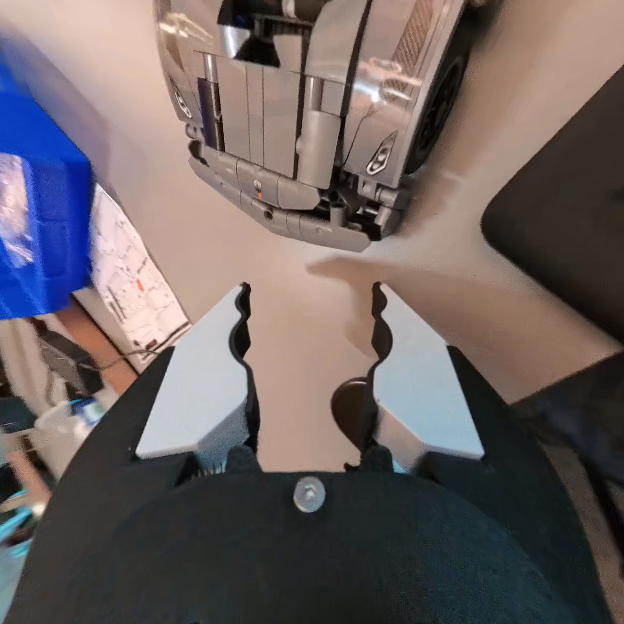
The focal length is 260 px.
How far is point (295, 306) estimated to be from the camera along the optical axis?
18.9 cm

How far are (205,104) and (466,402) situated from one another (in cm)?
15.0

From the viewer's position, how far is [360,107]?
85 millimetres

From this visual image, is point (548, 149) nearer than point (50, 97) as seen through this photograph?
Yes

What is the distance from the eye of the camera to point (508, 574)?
40 millimetres

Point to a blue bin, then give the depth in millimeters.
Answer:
(37, 202), 236 millimeters

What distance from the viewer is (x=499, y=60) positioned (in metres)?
0.099

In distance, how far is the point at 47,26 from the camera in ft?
0.727

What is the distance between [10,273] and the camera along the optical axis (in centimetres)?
33.0

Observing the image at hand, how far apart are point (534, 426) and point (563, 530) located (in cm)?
25.9

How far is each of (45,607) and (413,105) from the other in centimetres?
13.3

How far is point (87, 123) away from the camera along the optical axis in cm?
23.9

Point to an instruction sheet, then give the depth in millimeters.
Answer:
[135, 280], 289 millimeters

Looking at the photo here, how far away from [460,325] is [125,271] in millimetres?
331

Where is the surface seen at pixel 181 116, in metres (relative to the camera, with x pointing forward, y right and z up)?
(0.130, -0.065, 0.097)

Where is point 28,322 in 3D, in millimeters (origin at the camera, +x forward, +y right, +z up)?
(428, -463, -17)

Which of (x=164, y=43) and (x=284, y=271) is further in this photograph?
(x=284, y=271)

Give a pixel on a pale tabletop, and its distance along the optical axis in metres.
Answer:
[270, 270], 0.190 metres

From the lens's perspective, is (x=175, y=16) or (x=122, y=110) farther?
(x=122, y=110)

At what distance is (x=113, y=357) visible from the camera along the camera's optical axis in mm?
368
